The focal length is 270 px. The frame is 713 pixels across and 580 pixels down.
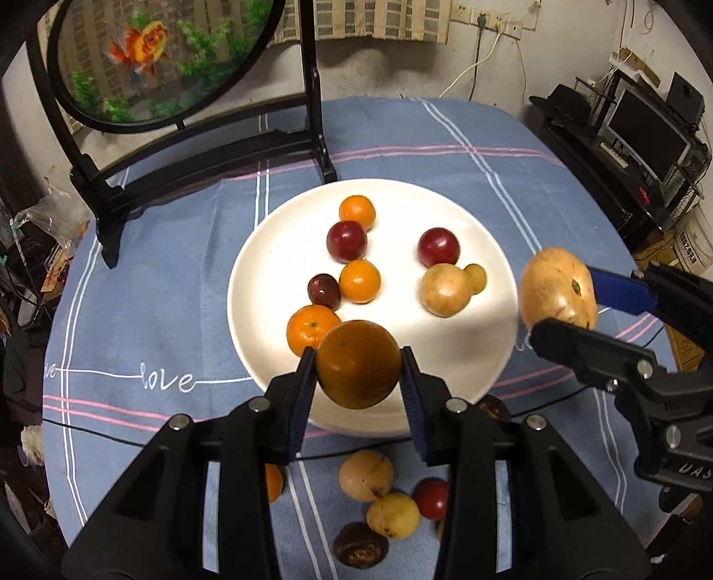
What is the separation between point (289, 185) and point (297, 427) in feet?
1.050

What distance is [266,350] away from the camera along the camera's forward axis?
0.678 feet

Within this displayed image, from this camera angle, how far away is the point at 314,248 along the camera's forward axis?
0.271 meters

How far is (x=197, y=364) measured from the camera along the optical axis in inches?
8.38

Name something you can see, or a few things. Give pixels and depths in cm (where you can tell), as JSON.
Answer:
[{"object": "dark orange fruit", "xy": [359, 363], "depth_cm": 10.0}, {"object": "fish screen", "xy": [155, 53]}, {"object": "plate", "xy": [268, 250], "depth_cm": 25.6}, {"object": "plated fruits", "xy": [357, 281], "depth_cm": 22.3}]

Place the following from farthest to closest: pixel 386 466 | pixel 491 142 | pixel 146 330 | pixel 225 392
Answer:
pixel 491 142 → pixel 146 330 → pixel 225 392 → pixel 386 466

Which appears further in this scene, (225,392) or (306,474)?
(225,392)

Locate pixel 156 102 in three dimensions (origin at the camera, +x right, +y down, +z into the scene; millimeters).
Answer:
(-234, -210, 202)

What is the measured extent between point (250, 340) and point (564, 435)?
0.987 feet

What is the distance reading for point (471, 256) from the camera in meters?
0.258

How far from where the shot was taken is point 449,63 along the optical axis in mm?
734

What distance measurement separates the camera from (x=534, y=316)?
0.090 metres

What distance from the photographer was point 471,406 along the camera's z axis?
2.92 inches

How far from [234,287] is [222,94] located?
22.6 cm

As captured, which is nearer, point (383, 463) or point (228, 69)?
point (383, 463)

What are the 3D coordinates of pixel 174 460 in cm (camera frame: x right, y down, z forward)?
(-4.7, 4.6, 4.8)

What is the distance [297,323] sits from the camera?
7.68 inches

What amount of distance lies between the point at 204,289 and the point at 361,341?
212 mm
